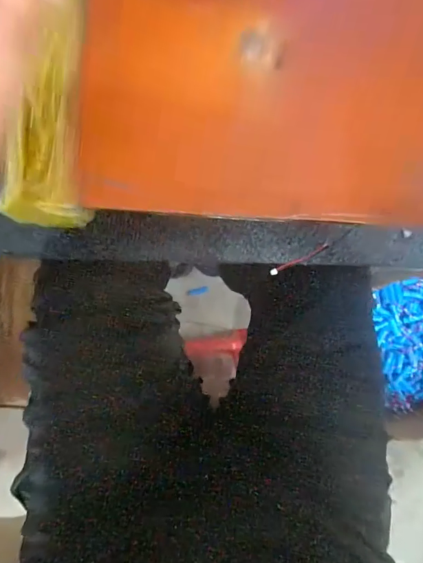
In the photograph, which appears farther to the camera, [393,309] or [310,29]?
[393,309]

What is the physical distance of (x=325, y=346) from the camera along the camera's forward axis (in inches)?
20.14

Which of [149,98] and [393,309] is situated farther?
[393,309]

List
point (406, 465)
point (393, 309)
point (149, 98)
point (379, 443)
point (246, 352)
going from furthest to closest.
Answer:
point (406, 465)
point (393, 309)
point (246, 352)
point (379, 443)
point (149, 98)

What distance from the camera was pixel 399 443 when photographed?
3.601ft

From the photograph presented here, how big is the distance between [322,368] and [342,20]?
0.375 m

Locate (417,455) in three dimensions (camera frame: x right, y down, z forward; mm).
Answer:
(583, 494, 1080)

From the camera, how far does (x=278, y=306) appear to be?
53.4 centimetres

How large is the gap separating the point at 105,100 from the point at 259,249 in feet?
0.535

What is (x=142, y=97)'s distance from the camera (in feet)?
0.932

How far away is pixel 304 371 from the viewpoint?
51.5cm

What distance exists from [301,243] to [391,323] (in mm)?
606

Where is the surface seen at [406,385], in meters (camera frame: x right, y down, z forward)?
(0.448, 0.240, 0.888)

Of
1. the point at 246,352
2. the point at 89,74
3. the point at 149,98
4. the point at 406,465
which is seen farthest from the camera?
the point at 406,465

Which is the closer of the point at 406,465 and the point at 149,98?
the point at 149,98

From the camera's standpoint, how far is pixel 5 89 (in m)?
0.174

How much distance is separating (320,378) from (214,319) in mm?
564

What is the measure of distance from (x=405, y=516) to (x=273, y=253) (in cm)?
116.0

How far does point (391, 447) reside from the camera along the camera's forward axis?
3.619 ft

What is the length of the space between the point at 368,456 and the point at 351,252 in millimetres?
258

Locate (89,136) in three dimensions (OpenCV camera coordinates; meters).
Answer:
(-0.079, -0.094, 0.278)

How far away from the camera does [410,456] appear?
1084mm

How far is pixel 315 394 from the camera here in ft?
1.648
